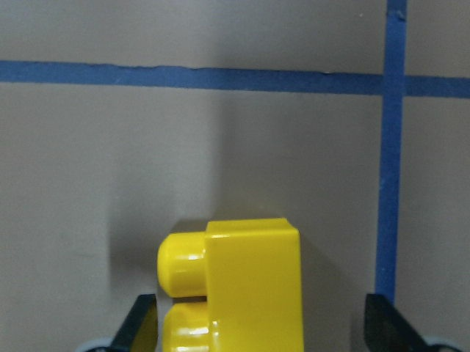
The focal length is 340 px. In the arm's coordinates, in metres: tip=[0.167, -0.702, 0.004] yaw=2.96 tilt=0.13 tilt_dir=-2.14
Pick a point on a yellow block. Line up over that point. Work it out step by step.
Yellow block: at (242, 263)
Where the gripper would land: (263, 299)
Offset right in the image ≈ -0.010 m
Offset up in the image ≈ 0.024 m
Image right, in the arm's axes = (cos(yaw), sin(yaw)) = (cos(2.96), sin(2.96)) = (-0.984, 0.181)
Image up, in the arm's axes = (-sin(yaw), cos(yaw)) = (-0.181, -0.984)
Move = offset right × image right + offset up × image up = -0.010 × (-0.984, 0.181) + 0.024 × (-0.181, -0.984) = (0.005, -0.025) m
Target = tip + move = (0.167, -0.702) + (0.005, -0.025) = (0.172, -0.727) m
Length of the move = √(0.005² + (-0.025)²) = 0.025 m
Lined up to begin with (within 0.02 m)? 0.025 ≥ 0.02, so no
